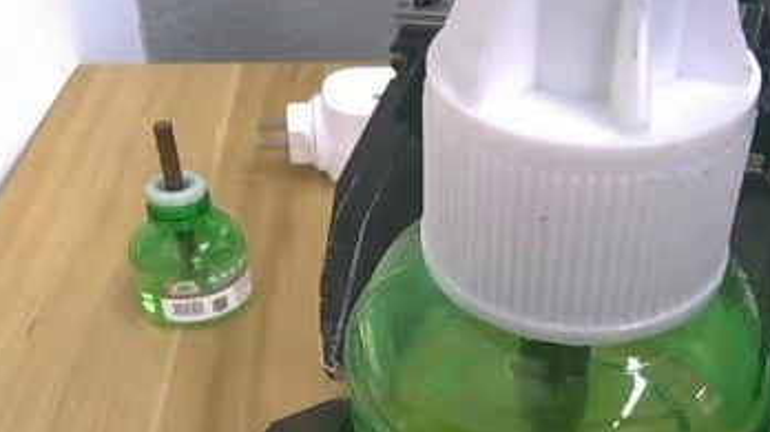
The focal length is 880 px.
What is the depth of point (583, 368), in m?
0.072
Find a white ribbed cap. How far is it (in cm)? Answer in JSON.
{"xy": [594, 72], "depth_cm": 6.0}
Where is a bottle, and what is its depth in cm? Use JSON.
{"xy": [184, 249], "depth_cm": 31.7}
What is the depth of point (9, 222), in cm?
38.4
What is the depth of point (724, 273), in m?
0.077
